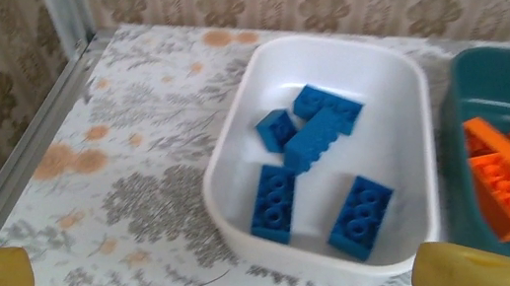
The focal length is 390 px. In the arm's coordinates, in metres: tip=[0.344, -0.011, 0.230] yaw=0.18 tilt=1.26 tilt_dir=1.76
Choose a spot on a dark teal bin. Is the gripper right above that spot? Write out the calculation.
Dark teal bin: at (455, 131)
Where the gripper would land: below the image
Gap right in the image ≈ 0.191 m
Gap up in the image ≈ 0.178 m
Image right, in the arm's axes = (cos(yaw), sin(yaw)) = (cos(0.18), sin(0.18)) = (0.984, 0.179)
Image up, in the arm's axes = (-sin(yaw), cos(yaw)) = (-0.179, 0.984)
Move = gap right · image right + gap up · image up = 0.191 · (0.984, 0.179) + 0.178 · (-0.179, 0.984) = (0.156, 0.209) m
New position = tip + move = (0.344, -0.011) + (0.156, 0.209) = (0.500, 0.198) m
Length of the move = √(0.156² + 0.209²) = 0.261 m
Lined up (within 0.02 m)? 0.261 ≥ 0.02, so no
